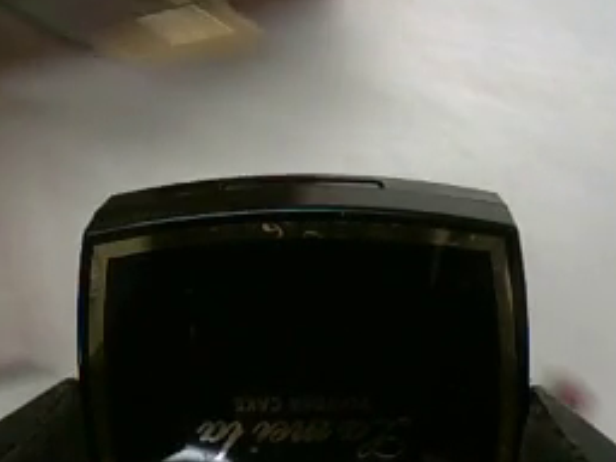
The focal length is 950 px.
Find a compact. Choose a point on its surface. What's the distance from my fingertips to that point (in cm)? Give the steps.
Where the fingertips would meet: pixel (304, 408), depth ≈ 14.9 cm
Compact: pixel (304, 342), depth ≈ 13.4 cm
Forward = object depth − fingertip depth = 13.4 − 14.9 = -1.5 cm
Right of the fingertips ≈ 0.1 cm
Down from the fingertips ≈ -1.1 cm
Straight-line distance = √(forward² + right² + down²) = √((-1.5)² + 0.1² + (-1.1)²) = 1.9 cm
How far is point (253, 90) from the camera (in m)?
0.31
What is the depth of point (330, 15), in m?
0.31
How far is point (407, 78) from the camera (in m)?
0.31
